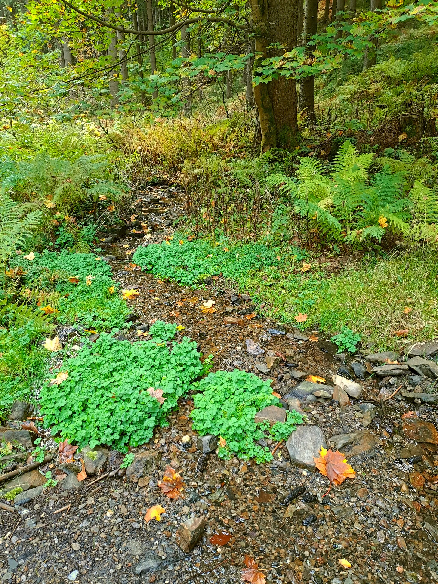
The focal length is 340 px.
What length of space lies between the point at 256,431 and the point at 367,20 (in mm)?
4907

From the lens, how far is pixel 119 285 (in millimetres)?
4465

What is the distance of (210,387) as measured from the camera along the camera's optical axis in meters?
2.92

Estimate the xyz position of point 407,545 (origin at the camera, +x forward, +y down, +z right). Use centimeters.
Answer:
(199, 149, 111)

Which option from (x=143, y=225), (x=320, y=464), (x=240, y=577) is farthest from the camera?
(x=143, y=225)

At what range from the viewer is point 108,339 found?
132 inches

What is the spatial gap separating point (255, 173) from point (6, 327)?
15.1ft

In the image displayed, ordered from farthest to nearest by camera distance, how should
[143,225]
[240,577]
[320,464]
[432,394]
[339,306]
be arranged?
[143,225]
[339,306]
[432,394]
[320,464]
[240,577]

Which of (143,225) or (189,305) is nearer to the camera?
(189,305)

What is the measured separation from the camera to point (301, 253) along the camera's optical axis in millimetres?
4711

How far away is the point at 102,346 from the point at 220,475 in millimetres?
1616

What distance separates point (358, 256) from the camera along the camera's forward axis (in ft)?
14.9

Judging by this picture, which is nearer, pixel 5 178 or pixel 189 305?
pixel 189 305

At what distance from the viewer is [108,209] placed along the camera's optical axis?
603 cm

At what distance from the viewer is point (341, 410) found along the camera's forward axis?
113 inches

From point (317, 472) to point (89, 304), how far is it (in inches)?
117

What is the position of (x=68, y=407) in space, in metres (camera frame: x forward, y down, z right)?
(2.71, 0.93, -1.21)

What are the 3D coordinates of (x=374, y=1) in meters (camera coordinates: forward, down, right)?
(10.88, -9.36, 4.99)

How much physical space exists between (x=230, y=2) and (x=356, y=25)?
7.98 feet

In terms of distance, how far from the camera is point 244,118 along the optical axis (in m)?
9.03

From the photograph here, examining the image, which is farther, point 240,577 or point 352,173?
point 352,173

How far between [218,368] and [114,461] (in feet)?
3.92

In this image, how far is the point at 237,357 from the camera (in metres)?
3.41
